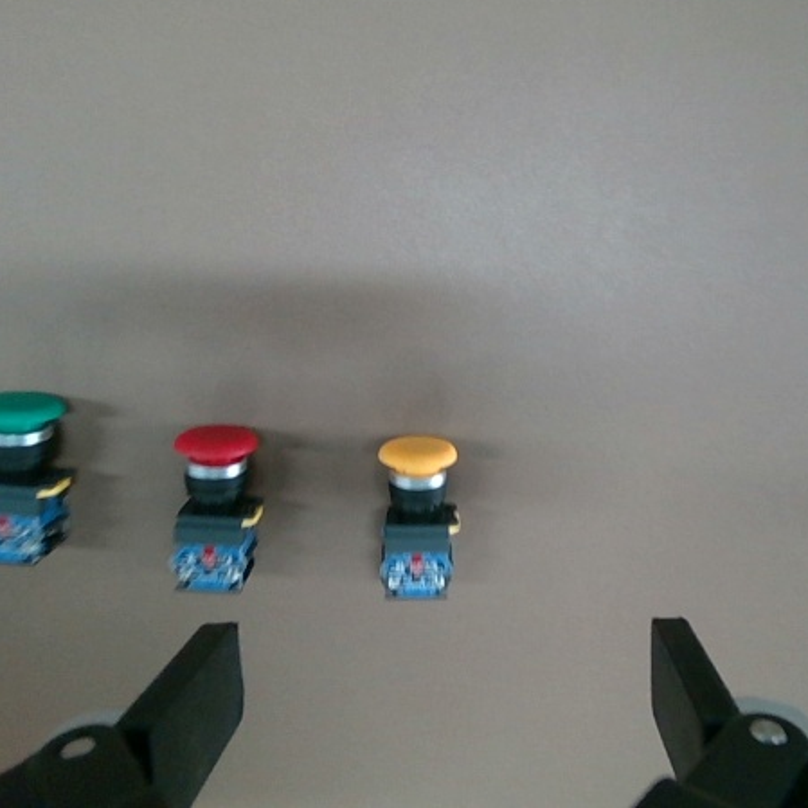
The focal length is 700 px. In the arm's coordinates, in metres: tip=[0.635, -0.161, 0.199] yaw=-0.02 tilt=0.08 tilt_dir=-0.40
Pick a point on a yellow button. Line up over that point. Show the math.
Yellow button: pixel (409, 456)
Where the gripper would land: (437, 437)
Offset right in the picture: about -0.014 m
Offset up in the picture: about -0.006 m
Picture right, in the arm's axes = (cos(yaw), sin(yaw)) = (cos(-0.02), sin(-0.02)) = (1.000, -0.020)
Picture up, in the arm's axes = (-sin(yaw), cos(yaw)) = (0.020, 1.000)
Move = offset right * picture right + offset up * picture up = -0.014 * (1.000, -0.020) + (-0.006) * (0.020, 1.000) = (-0.014, -0.006) m
Goal = tip + move = (0.635, -0.161) + (-0.014, -0.006) = (0.621, -0.167) m
Distance to move = sqrt((-0.014)^2 + (-0.006)^2) = 0.015 m
Lined up before the move (within 0.02 m)? 0.015 < 0.02, so yes
